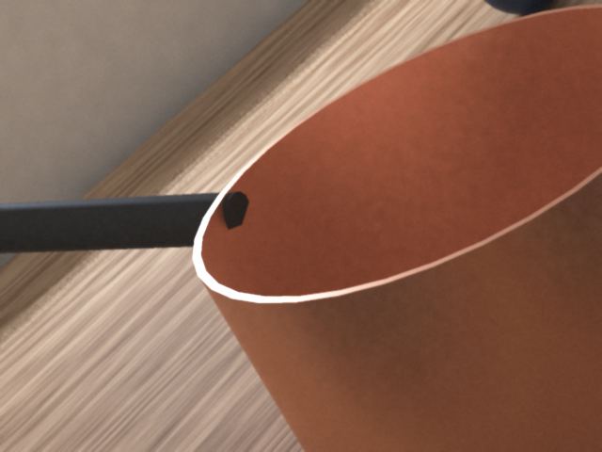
Quick sanity check: the point at x=439, y=306 more than 100 cm out from the camera? No.
distance camera the point at x=400, y=69
Report lengths in cm. 72.5
the point at x=448, y=250 further than 140 cm from cam No.
Quick one: depth of the point at x=296, y=353 in cm? 58.9
What depth would a depth sensor at the camera report for the point at x=258, y=340 in cm? 60.4
